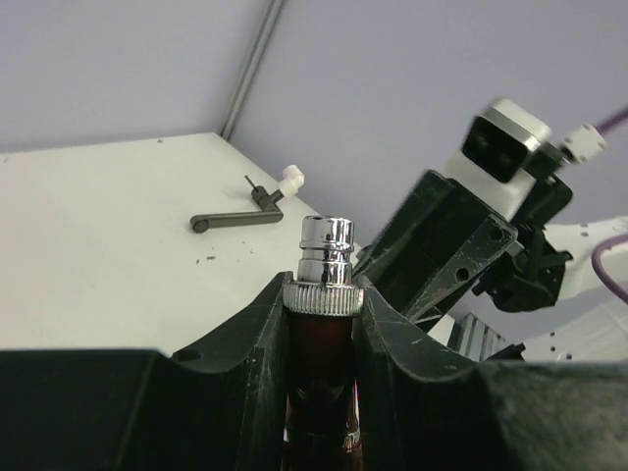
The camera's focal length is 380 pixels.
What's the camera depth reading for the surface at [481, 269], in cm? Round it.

~24 cm

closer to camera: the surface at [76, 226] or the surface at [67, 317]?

the surface at [67, 317]

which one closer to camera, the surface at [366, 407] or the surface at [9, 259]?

the surface at [366, 407]

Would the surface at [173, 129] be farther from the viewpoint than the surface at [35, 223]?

yes

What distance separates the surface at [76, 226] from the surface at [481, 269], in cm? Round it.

~51 cm

